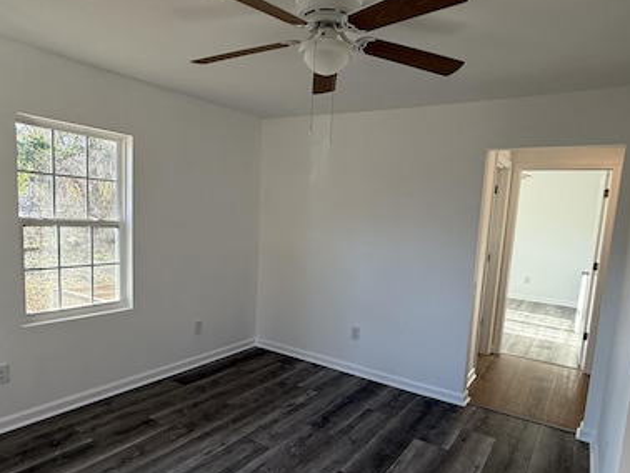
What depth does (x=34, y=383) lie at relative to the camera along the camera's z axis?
2781 mm

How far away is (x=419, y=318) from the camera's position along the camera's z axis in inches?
144

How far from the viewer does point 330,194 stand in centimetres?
412

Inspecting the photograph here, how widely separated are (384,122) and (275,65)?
1.36m

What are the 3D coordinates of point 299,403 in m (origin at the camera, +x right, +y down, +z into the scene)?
(-0.13, 1.32, 3.31)

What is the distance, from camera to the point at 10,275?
104 inches

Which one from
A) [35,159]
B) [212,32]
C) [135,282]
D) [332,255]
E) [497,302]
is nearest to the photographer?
[212,32]

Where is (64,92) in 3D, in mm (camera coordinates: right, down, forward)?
(-1617, -914, 2841)

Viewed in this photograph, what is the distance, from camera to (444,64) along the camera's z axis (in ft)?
6.16

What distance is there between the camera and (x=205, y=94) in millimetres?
3540

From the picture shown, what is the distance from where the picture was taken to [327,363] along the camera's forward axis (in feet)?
13.7

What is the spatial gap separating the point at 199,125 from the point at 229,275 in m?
1.42

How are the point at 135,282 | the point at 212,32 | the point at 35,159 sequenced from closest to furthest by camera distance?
the point at 212,32, the point at 35,159, the point at 135,282

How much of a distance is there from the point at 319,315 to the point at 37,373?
2367mm

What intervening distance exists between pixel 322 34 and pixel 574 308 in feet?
24.8

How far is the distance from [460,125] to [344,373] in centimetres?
237

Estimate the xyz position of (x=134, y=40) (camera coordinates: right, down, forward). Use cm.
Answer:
(-99, -106, 245)

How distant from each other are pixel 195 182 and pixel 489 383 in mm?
3228

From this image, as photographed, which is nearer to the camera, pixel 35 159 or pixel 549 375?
pixel 35 159

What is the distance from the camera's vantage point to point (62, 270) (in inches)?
117

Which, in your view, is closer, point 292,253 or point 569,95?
point 569,95

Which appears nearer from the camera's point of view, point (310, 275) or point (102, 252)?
point (102, 252)

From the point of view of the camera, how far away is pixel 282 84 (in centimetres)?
313
